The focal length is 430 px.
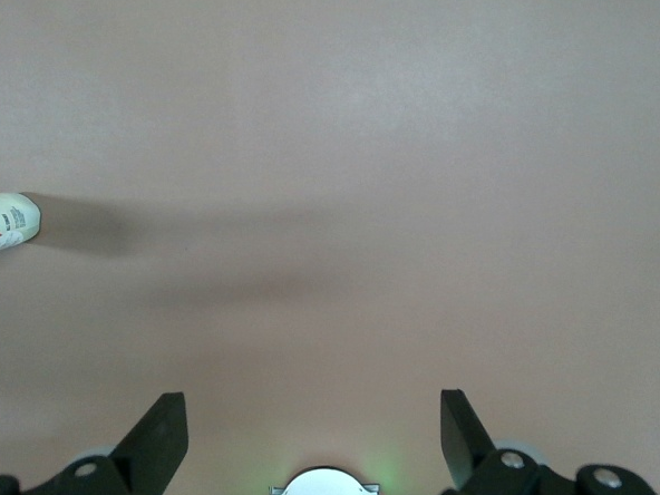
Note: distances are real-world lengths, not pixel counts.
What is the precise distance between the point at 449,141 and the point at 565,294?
0.966 feet

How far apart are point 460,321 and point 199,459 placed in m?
0.489

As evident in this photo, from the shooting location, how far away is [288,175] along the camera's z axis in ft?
1.992

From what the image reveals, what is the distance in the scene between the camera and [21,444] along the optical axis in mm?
729

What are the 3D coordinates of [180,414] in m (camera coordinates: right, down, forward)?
(-0.052, 0.058, 0.151)

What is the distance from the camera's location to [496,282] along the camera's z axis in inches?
25.07

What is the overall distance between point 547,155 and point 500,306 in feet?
0.753

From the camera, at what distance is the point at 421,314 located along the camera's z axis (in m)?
0.653

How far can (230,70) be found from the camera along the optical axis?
575 millimetres

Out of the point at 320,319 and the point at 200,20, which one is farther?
the point at 320,319

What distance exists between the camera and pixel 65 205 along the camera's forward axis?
2.055 feet

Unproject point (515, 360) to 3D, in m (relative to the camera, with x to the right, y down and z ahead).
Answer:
(0.291, 0.177, 0.668)

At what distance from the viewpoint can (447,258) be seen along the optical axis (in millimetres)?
630

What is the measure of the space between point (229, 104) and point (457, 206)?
1.142 ft

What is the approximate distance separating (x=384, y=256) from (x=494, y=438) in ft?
1.197

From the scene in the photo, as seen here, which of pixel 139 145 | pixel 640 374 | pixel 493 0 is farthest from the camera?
pixel 640 374

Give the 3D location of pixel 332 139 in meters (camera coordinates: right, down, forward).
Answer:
(0.004, -0.148, 0.593)

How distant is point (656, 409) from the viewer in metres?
0.682

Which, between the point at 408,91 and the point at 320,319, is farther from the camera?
the point at 320,319

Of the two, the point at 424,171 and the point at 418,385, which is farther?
the point at 418,385

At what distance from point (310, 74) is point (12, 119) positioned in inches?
16.32

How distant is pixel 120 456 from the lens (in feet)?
0.385

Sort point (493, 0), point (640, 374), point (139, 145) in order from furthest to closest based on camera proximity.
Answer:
point (640, 374), point (139, 145), point (493, 0)
